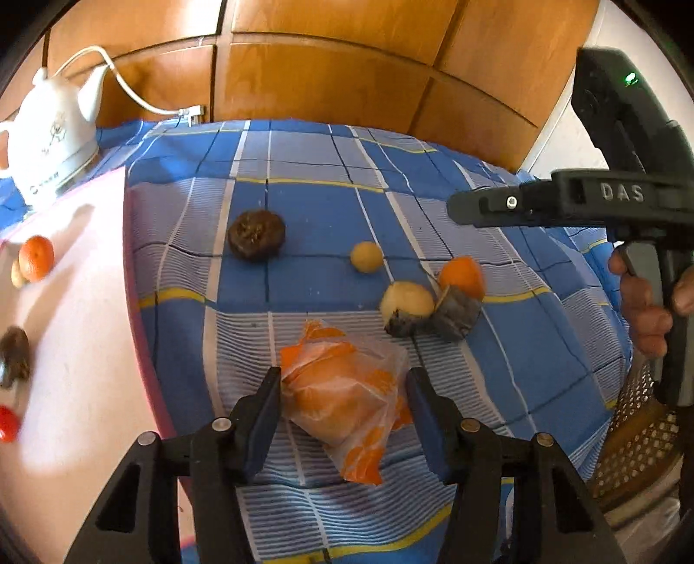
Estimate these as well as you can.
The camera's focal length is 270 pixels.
What is the direct line distance between the bagged fruit at column 343, row 384 and the dark brown fruit at column 256, row 234? Answer in a sentence.
I get 12.5 cm.
Quick check: the small tan fruit at column 367, row 257 wider than 1 cm? Answer yes or no.
yes
